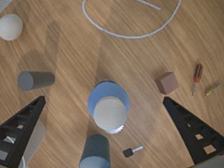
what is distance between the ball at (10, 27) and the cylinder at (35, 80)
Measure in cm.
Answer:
about 13.4cm
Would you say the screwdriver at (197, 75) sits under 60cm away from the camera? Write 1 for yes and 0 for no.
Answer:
1
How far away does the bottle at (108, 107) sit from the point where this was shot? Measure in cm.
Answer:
about 11.5cm
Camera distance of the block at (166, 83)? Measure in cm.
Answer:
about 22.7cm
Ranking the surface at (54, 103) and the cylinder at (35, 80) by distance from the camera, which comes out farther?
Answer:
the surface at (54, 103)
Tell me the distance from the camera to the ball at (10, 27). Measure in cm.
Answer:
about 18.1cm
